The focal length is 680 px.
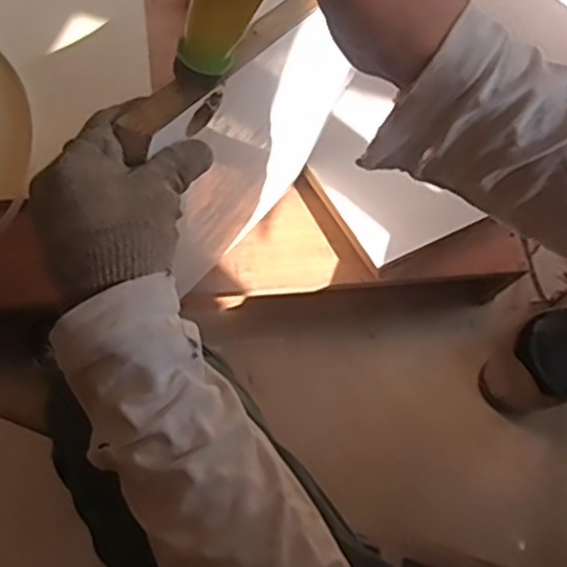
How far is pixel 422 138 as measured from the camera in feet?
1.102

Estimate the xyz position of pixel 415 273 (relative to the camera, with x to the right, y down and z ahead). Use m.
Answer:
(0.157, -0.015, 0.872)

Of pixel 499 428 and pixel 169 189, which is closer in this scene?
pixel 169 189

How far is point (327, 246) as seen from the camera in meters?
0.881

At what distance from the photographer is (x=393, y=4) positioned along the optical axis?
0.284 m

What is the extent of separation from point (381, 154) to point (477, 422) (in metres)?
0.714

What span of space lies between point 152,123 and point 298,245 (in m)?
0.523

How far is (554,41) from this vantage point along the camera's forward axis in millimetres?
1317

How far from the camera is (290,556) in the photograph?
33.1cm

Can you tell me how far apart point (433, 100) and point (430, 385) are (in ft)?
2.393

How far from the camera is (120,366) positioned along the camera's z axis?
1.048ft

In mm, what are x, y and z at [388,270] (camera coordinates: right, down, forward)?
(125, -19, 872)

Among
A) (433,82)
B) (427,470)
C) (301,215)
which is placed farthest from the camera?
(427,470)

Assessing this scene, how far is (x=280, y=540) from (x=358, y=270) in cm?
55.7

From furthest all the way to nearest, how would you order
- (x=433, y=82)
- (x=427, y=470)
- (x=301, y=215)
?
(x=427, y=470), (x=301, y=215), (x=433, y=82)

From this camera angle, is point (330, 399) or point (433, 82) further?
point (330, 399)

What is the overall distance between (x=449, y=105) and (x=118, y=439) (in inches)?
8.59

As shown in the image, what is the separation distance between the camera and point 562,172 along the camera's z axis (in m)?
0.324

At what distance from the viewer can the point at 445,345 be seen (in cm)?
101.2

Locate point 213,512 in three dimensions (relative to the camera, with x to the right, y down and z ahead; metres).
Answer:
(-0.034, 0.104, 0.322)

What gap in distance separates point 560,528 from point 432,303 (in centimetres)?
31.8

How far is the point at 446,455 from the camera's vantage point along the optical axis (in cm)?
98.4
